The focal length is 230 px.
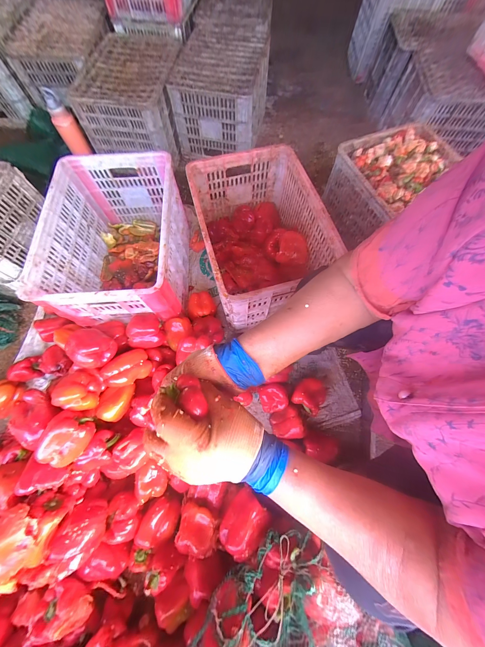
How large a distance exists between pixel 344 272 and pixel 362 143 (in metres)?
0.786

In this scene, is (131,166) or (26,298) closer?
(26,298)

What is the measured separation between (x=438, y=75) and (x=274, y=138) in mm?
704

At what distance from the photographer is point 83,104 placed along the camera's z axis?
32.50 inches

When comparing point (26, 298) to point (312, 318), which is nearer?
point (312, 318)

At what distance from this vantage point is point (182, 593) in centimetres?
53.6

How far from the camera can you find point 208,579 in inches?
20.20

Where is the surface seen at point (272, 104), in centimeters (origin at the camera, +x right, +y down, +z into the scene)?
(16.2, -119.7, 124.6)

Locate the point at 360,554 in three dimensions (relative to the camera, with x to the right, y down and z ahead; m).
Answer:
(0.113, 0.219, 0.217)

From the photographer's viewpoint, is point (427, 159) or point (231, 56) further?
point (231, 56)

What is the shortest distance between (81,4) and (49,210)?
3.861 feet

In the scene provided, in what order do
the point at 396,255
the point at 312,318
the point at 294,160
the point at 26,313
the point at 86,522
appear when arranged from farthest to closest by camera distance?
the point at 26,313 → the point at 294,160 → the point at 86,522 → the point at 312,318 → the point at 396,255

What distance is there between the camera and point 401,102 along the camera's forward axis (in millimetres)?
1056

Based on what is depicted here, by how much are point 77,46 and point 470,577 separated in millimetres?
1752

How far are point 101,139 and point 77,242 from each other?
0.535m

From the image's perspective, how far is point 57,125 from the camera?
0.917m

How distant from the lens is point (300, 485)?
236 millimetres

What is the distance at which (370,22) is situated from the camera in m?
1.318

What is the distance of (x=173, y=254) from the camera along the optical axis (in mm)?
719

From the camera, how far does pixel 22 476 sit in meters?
0.521

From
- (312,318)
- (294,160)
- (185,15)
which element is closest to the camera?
(312,318)

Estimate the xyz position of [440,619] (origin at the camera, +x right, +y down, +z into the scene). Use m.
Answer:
(0.159, 0.237, 0.183)

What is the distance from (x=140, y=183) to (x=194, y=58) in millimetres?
576
